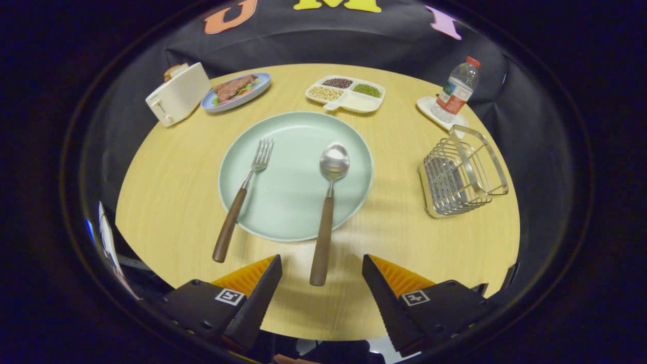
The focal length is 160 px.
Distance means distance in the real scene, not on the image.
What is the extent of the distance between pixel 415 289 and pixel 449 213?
0.142 m

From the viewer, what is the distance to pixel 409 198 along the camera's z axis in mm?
205

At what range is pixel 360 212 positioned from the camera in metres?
0.198

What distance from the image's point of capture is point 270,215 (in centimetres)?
19.1

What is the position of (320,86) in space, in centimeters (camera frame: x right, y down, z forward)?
(-0.8, -25.1, 31.6)

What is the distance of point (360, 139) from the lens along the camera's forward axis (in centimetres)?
22.2

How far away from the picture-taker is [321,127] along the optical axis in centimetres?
25.3

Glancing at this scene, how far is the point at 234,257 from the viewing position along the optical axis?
170mm

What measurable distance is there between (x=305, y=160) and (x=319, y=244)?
13.4 centimetres

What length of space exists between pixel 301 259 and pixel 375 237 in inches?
3.69

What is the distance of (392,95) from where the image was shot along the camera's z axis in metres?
0.329

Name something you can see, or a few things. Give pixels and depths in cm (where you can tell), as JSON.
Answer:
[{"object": "holder", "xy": [459, 175], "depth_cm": 19.2}, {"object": "light wood-grain bench", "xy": [170, 202]}, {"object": "plate", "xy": [298, 202], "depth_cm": 20.1}]

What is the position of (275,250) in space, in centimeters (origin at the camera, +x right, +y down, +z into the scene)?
(-5.9, 9.4, 17.7)

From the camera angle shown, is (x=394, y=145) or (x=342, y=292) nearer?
(x=342, y=292)

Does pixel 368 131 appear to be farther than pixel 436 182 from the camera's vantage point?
Yes

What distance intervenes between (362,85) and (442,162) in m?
0.297

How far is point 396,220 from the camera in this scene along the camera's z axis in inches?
7.53

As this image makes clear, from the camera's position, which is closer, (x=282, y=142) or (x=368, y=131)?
(x=282, y=142)
